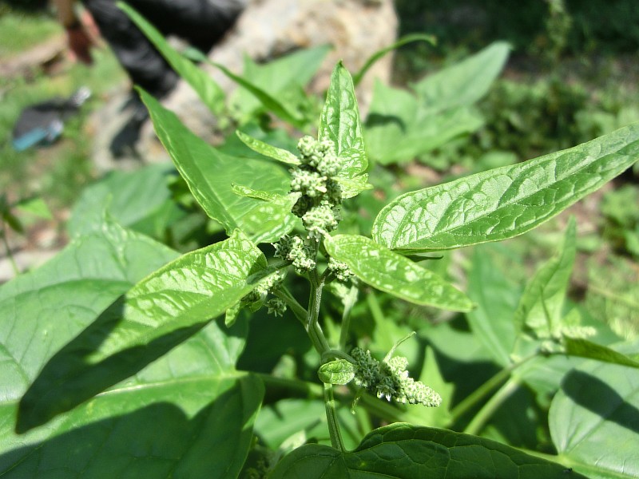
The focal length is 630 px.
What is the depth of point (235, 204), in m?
0.185
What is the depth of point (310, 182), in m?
0.149
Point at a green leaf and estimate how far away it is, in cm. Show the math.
Position in the image: (143, 326)
Edges: (16, 426), (255, 247)
Span in the image = √((255 - 16)² + (426 - 247)²) = 299 px
Actual span ≈ 6.5 cm
Depth = focal length × actual span / span in the image = 630 × 6.5 / 299 = 13.7 cm
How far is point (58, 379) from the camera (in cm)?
13.1
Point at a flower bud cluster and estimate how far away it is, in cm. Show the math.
Position in the image: (317, 187)
Edges: (314, 138), (319, 239)
Span in the image = √((319 - 314)² + (239 - 138)²) = 101 px
Actual span ≈ 2.4 cm
Depth = focal length × actual span / span in the image = 630 × 2.4 / 101 = 15.0 cm
